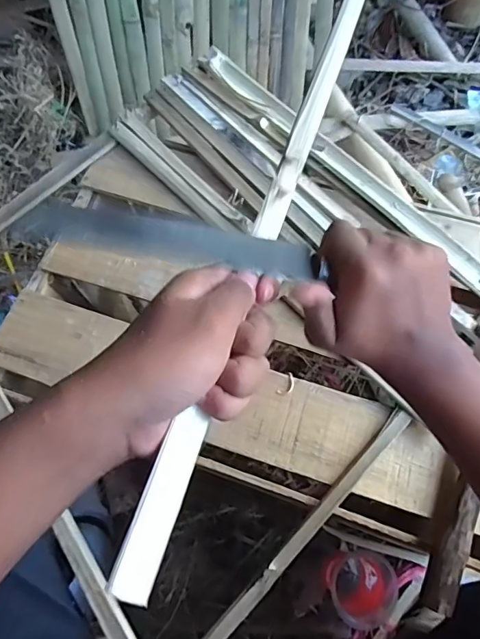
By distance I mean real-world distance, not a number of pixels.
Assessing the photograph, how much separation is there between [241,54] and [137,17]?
0.190 meters

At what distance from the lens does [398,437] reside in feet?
1.544

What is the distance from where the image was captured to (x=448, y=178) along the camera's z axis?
35.35 inches

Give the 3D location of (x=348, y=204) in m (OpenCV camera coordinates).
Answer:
(0.130, -0.138, 0.560)

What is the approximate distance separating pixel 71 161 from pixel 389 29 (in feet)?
2.649

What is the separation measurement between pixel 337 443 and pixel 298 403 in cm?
5.4

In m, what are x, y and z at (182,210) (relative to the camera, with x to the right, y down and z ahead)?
(-0.071, -0.135, 0.579)

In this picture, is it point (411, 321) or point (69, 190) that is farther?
point (69, 190)

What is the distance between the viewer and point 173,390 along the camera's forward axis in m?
0.240

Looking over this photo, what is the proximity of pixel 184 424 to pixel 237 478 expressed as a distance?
0.248 meters

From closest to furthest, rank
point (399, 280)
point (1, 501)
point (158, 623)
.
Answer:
point (1, 501)
point (399, 280)
point (158, 623)

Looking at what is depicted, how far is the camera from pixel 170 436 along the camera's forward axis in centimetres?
25.5

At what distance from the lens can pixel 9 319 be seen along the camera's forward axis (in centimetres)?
52.5

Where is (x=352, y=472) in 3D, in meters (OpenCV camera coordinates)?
(0.107, 0.144, 0.451)

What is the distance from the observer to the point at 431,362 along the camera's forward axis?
30.8cm

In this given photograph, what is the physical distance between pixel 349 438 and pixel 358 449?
1.4 centimetres

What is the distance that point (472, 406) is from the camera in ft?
0.983

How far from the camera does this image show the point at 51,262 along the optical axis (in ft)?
1.819

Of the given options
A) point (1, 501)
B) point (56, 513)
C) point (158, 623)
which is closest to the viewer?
point (1, 501)

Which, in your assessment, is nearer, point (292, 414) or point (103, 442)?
point (103, 442)

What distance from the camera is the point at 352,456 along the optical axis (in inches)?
18.38

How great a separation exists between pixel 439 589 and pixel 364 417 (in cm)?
15.5

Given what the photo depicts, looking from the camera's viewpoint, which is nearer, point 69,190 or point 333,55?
point 333,55
